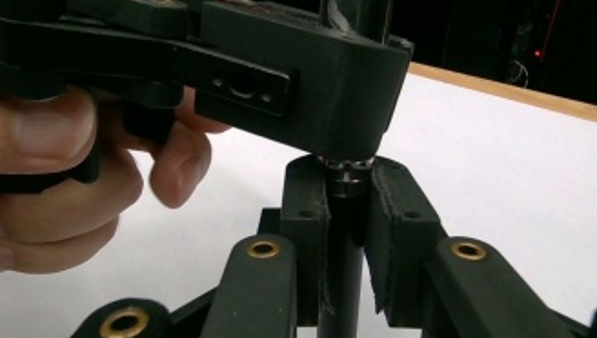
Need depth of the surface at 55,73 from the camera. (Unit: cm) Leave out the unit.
7.5

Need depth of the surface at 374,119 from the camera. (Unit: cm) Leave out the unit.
8.1

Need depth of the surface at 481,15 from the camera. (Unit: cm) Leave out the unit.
136.7

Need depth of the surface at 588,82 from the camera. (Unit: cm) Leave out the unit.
149.3

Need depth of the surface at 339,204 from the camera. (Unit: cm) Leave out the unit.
9.1

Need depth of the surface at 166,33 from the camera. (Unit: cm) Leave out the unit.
7.8

